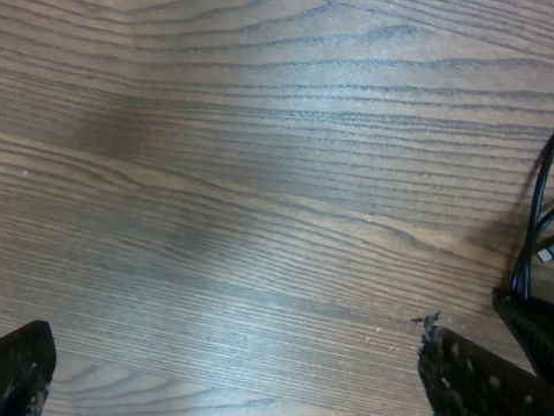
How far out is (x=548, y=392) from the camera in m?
0.066

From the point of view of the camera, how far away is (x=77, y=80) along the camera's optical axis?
8.79 inches

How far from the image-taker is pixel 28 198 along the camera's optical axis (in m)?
0.239

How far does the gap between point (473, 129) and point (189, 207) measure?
19.4cm

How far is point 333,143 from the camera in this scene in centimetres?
25.1

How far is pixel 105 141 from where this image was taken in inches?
9.24

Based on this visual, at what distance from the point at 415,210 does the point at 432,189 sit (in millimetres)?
18

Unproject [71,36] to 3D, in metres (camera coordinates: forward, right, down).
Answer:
(0.216, -0.124, -0.104)

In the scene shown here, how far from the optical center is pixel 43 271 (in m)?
0.254

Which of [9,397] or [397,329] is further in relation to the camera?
[397,329]

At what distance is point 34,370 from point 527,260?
12.27 inches

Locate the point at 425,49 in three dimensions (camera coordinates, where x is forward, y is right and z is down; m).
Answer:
(0.242, 0.091, -0.098)

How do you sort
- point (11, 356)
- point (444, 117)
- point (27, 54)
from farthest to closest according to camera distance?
point (444, 117)
point (27, 54)
point (11, 356)

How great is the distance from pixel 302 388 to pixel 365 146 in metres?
0.194

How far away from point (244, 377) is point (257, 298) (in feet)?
0.230

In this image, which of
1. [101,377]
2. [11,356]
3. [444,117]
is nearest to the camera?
[11,356]

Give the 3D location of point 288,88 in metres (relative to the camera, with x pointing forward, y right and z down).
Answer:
(0.239, 0.007, -0.075)

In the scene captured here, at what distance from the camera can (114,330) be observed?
272 mm

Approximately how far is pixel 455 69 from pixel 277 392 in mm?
265

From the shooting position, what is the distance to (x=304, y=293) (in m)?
0.279

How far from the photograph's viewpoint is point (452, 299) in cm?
29.2

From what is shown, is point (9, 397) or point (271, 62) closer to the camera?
point (9, 397)

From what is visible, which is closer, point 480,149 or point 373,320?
point 480,149
